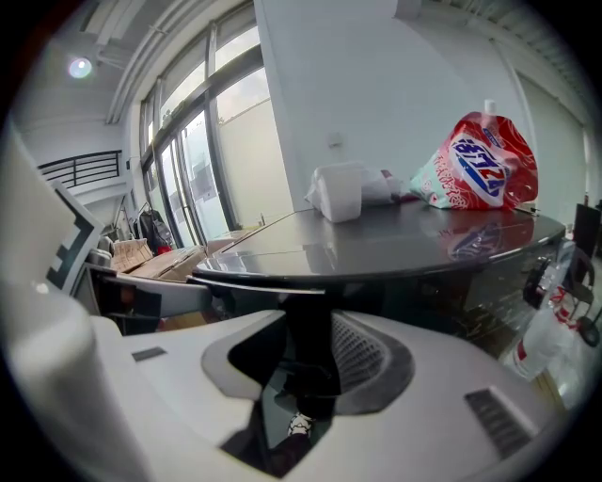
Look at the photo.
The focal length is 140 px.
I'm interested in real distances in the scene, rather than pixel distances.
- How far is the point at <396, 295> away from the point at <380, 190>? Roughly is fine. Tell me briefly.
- Around 276 millimeters.
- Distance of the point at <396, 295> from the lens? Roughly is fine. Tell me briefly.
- I'd say 94 millimeters.
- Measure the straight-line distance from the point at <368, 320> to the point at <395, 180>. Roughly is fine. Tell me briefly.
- The distance is about 343 millimeters.
